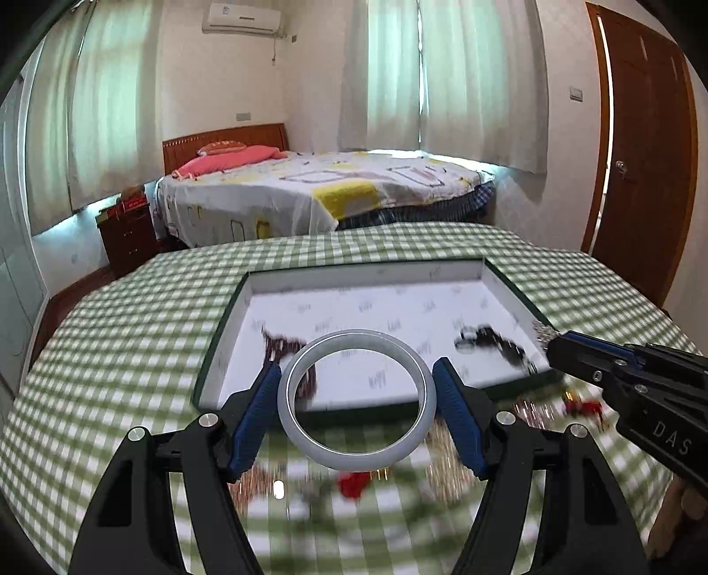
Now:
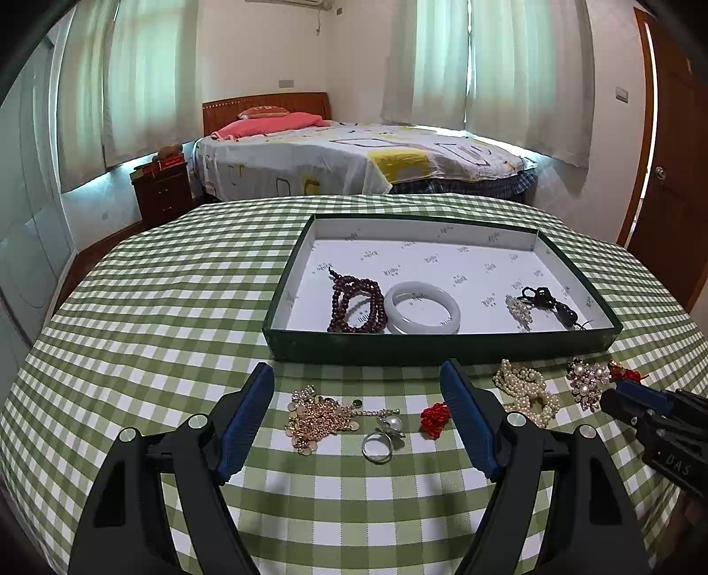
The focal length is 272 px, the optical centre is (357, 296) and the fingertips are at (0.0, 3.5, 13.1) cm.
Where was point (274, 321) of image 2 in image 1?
[203, 392]
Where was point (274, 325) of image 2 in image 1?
[203, 396]
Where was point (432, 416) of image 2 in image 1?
[349, 481]
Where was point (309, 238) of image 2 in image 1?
[243, 297]
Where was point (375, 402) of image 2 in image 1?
[299, 466]
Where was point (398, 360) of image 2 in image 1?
[323, 422]
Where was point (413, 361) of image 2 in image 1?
[340, 422]
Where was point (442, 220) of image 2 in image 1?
[377, 264]
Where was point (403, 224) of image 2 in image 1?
[336, 273]
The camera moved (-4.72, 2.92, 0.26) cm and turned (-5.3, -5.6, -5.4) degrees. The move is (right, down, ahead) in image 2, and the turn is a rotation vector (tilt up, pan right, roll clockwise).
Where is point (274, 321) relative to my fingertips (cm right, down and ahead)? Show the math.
Same point in image 1: (203, 392)
Lens distortion: too large to triangulate
Depth by eye ≈ 19.5 cm
Right of the camera ≈ -6.2 cm
Down from the camera ≈ 1.9 cm
Offset = (right, down, depth) − fingertips = (-6.2, 1.9, 19.5) − (0.0, 3.5, 13.1) = (-6.2, -1.6, 6.4) cm
If I closed now, would that point be between the fingertips? no
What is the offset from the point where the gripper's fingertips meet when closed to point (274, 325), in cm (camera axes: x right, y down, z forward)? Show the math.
Same point in image 1: (203, 396)
Lens distortion: too large to triangulate
Depth by eye ≈ 19.4 cm
Right of the camera ≈ -6.2 cm
Down from the camera ≈ 2.2 cm
Offset = (right, down, depth) − fingertips = (-6.2, 2.2, 19.4) − (0.0, 3.5, 13.1) = (-6.2, -1.3, 6.3) cm
If I closed now, would that point be between the fingertips? no
